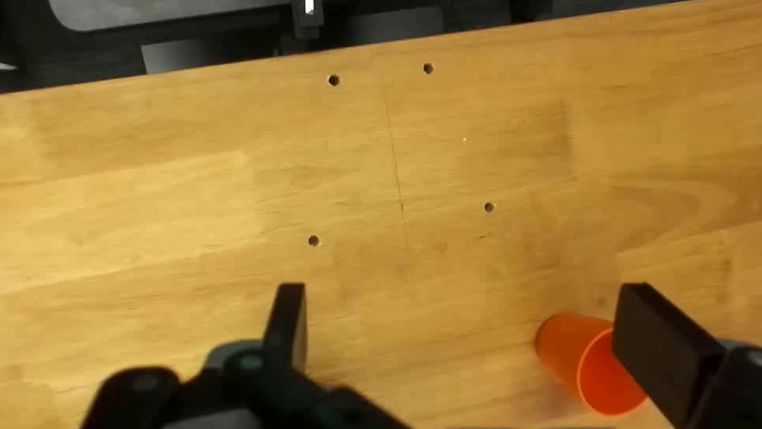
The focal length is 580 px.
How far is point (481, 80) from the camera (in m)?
0.494
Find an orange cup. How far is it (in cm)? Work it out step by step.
Location: (574, 335)
Edge pixels: (562, 313), (612, 416)
Size in pixels = sqrt((612 - 562)^2 + (416 - 313)^2) = 114 px
Real size ≈ 9.4 cm
Distance from the camera = focal length * real size / size in pixels = 580 * 9.4 / 114 = 47.8 cm
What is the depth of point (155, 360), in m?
0.468
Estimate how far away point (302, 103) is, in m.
0.467
